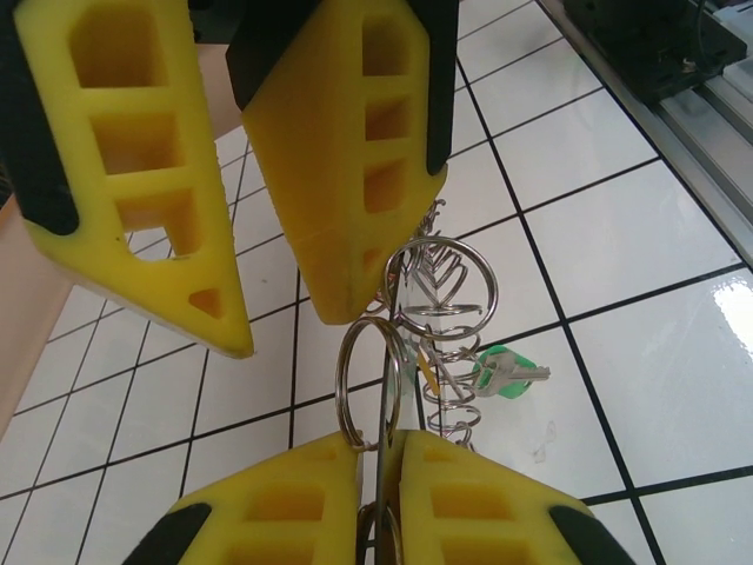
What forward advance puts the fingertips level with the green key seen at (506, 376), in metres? 0.139 metres.
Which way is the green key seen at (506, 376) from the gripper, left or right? Right.
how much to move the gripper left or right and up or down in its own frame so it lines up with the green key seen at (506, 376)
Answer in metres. Right by 0.071 metres; down by 0.086 metres.
